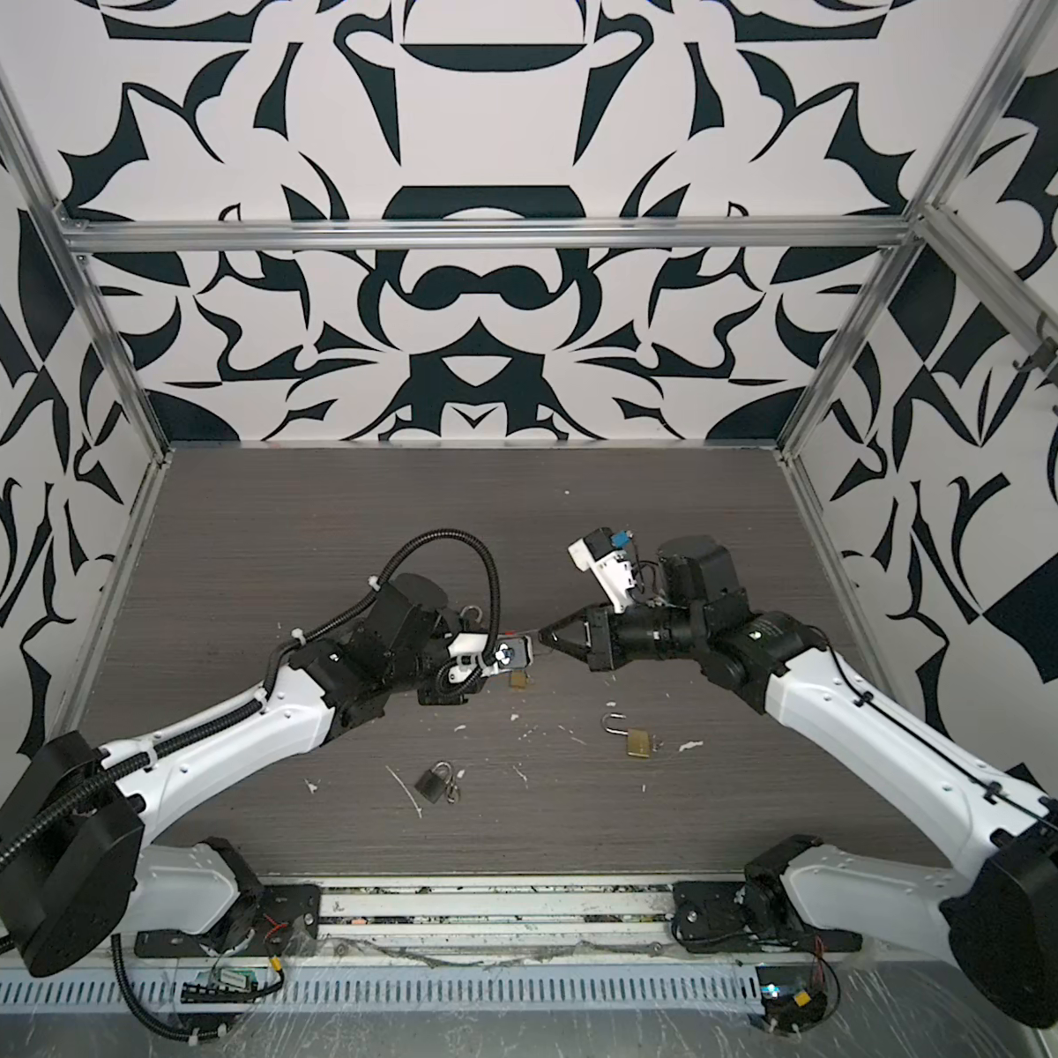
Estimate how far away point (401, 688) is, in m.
0.673
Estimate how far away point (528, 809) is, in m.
0.840
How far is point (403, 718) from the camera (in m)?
0.913
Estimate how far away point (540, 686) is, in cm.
94.7
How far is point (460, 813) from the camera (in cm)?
83.4
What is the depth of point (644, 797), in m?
0.851
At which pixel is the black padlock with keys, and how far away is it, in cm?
(438, 784), 85.0 cm
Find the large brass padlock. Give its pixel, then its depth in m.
(638, 741), 0.882 m
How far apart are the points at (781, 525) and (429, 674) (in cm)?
75.2
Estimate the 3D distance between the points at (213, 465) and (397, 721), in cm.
62.2
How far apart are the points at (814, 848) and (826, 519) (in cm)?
70.6
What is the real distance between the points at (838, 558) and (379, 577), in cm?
90.3
